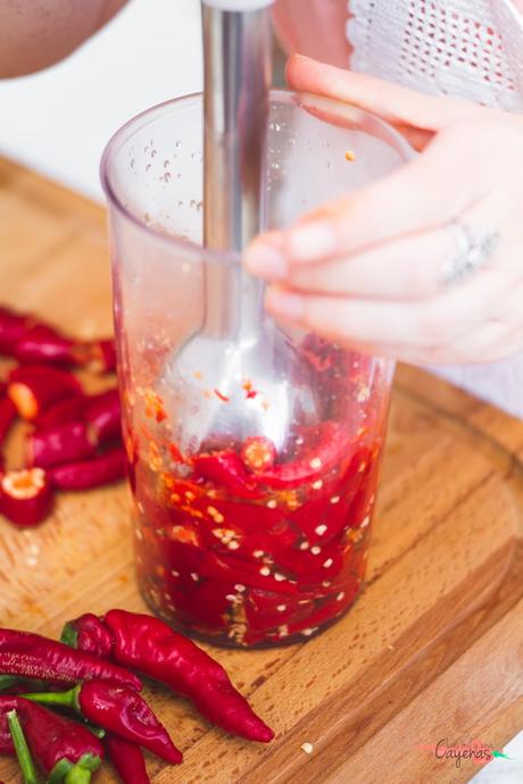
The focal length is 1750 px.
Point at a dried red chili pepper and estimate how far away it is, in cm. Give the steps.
Location: (183, 672)
Opposite edges: (108, 612), (272, 737)
Size in the image = sqrt((272 - 108)**2 + (737 - 612)**2) = 206 px
True size ~ 6.2 cm
Distance from the camera = focal length * true size / size in the image = 1750 * 6.2 / 206 = 52.7 cm
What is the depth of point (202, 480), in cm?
51.8
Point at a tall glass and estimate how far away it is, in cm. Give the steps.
Location: (248, 491)
Opposite edges: (198, 96), (257, 645)
Size in the image = sqrt((257 - 198)**2 + (645 - 96)**2) = 552 px
True size ~ 16.7 cm
Distance from the camera = focal length * true size / size in the image = 1750 * 16.7 / 552 = 52.9 cm
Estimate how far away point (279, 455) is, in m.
0.52
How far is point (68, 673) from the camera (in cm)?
52.2
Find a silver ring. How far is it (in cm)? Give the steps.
Location: (467, 252)
Opposite edges: (443, 285), (484, 231)
Size in the image = sqrt((484 - 443)**2 + (285 - 231)**2) = 68 px
True size ~ 1.8 cm
Distance from the camera = focal length * true size / size in the image = 1750 * 1.8 / 68 = 46.3 cm
